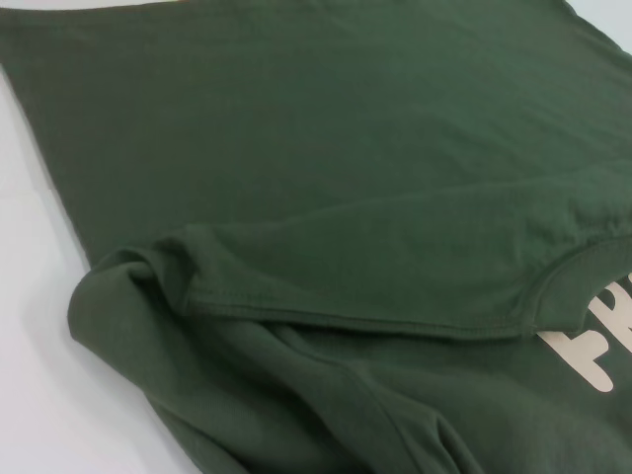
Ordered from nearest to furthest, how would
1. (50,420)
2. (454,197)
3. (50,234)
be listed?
(50,420) → (50,234) → (454,197)

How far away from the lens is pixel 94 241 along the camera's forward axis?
0.875ft

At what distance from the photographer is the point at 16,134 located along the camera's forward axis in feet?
1.00

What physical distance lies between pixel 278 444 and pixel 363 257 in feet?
0.34

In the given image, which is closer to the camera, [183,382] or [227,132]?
[183,382]

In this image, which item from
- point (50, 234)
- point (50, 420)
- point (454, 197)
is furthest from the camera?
point (454, 197)

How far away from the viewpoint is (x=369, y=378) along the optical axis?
0.789 ft

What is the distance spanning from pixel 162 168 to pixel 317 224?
0.280ft

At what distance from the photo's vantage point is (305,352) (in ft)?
0.80

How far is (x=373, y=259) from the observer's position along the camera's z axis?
28.7 centimetres

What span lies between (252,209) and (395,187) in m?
0.09

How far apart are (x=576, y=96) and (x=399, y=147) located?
6.85 inches

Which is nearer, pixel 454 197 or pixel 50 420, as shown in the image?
pixel 50 420

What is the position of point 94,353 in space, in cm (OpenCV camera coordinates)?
(-8.0, 4.2, 22.6)

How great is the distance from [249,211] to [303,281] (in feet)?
0.18

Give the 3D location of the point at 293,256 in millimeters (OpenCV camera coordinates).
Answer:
(-7, 7, 273)

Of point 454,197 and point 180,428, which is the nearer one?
point 180,428

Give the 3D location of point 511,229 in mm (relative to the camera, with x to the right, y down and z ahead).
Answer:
(108, -6, 324)

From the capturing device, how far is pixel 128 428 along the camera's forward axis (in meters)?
0.21

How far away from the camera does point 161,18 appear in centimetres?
40.9

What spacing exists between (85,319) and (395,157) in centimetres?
20.0

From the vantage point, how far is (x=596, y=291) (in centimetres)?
30.6

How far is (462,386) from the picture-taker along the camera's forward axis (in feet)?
0.81
